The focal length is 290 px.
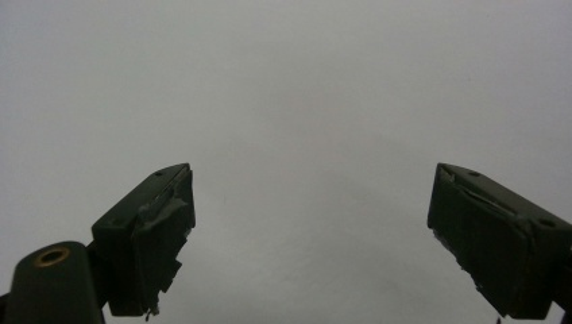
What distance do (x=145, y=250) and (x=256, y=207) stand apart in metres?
0.10

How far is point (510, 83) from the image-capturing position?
185 mm

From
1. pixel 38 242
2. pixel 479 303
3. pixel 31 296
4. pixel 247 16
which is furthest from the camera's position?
pixel 247 16

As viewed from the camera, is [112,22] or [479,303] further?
[112,22]

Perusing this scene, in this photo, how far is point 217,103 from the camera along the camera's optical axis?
201mm

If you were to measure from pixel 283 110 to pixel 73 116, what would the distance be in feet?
0.50

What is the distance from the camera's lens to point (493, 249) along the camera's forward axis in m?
0.07

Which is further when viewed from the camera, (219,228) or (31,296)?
(219,228)

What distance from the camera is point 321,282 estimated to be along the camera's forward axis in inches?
5.88

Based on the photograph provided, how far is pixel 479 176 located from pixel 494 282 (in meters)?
0.03

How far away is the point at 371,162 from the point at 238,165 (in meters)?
0.08

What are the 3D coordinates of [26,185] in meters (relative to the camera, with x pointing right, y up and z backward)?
(-0.169, -0.016, -0.190)

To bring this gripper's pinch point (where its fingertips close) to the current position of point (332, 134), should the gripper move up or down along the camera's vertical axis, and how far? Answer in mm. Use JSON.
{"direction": "up", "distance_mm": 24}

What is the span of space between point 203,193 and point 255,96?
0.07 m

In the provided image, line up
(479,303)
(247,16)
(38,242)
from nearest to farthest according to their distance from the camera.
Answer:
1. (479,303)
2. (38,242)
3. (247,16)

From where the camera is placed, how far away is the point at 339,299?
0.15 m

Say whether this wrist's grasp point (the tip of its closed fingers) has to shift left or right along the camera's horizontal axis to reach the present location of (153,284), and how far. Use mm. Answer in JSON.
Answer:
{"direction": "left", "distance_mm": 41}

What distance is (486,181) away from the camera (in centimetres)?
7.9

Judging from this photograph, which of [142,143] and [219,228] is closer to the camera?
[219,228]

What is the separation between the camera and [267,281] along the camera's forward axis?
0.15 m

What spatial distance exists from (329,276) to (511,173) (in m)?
0.12

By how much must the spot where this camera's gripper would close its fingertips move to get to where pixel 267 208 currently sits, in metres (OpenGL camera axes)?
(-0.019, -0.020, -0.056)

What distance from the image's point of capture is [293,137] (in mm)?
185

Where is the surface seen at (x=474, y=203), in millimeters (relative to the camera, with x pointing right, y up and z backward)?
(48, -11, -74)

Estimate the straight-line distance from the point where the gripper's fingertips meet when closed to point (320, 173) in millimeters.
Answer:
62

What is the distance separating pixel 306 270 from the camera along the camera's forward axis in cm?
15.2

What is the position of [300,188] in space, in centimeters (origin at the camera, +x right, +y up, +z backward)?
(0.9, -1.6, -17.1)
